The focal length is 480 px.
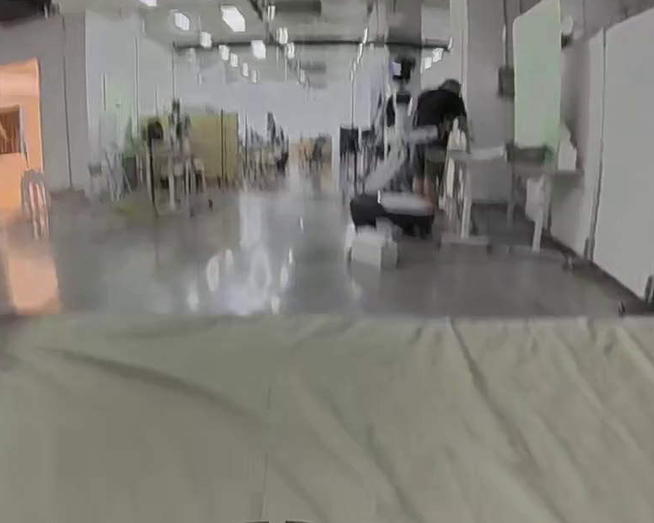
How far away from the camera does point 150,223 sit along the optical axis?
470.3 centimetres

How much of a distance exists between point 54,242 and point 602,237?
14.936 feet

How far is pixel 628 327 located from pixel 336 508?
0.839m

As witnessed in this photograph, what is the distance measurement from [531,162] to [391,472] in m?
3.707

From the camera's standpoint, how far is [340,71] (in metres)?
6.894

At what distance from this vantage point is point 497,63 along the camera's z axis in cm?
529.7

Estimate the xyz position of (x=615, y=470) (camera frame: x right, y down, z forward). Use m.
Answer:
(0.353, 0.236, 0.479)

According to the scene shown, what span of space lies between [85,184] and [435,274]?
206.26 inches

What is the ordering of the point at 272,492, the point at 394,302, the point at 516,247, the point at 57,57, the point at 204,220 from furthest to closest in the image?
the point at 57,57, the point at 204,220, the point at 516,247, the point at 394,302, the point at 272,492

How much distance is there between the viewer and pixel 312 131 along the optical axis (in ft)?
22.449

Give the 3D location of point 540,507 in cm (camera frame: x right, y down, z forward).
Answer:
(22.8, 24.6, 42.8)

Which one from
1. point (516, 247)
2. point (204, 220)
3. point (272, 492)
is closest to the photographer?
point (272, 492)

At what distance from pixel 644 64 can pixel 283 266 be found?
2692mm

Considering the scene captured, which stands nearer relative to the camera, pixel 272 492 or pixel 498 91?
pixel 272 492

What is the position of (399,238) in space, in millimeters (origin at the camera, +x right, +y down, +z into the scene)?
(595, -193, 3971)

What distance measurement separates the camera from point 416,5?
254.87 inches

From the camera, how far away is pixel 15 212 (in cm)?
557.0

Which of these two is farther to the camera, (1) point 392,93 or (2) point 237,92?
(2) point 237,92

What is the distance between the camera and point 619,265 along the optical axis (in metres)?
2.850

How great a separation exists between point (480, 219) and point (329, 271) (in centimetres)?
250.7

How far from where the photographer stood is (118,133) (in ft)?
21.599

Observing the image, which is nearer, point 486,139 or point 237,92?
point 486,139

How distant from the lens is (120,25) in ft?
21.285
